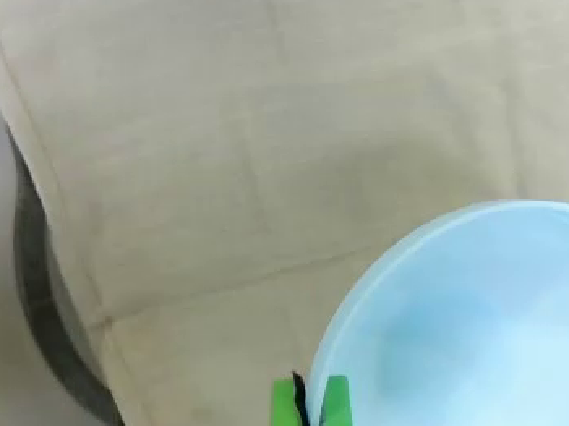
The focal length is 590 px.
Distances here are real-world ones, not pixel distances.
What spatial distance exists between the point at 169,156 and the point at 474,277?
5.07 inches

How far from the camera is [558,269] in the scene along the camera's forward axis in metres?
0.145

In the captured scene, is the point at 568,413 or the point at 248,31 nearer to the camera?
the point at 568,413

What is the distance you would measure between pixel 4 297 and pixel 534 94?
0.243m

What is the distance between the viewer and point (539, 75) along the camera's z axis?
23.3cm

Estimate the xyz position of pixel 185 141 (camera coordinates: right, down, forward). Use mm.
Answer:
(-38, -28, 225)

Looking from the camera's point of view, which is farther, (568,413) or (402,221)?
(402,221)

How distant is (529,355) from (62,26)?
0.195 m

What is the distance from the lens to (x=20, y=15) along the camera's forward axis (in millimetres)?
199

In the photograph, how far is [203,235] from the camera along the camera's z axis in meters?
0.232

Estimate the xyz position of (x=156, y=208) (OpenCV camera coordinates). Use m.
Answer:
(-0.050, -0.002, 0.228)

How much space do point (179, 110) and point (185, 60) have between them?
2.0 cm

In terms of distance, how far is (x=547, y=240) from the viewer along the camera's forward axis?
0.142 metres

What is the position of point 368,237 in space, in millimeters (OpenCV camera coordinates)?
(34, 10, 237)

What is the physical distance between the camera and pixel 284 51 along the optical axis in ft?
0.732

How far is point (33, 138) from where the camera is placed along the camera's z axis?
0.211 metres

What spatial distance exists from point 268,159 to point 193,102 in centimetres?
3.6

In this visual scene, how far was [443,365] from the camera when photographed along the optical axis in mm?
152

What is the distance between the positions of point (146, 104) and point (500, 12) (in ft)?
0.496

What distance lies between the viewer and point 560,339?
0.150 meters
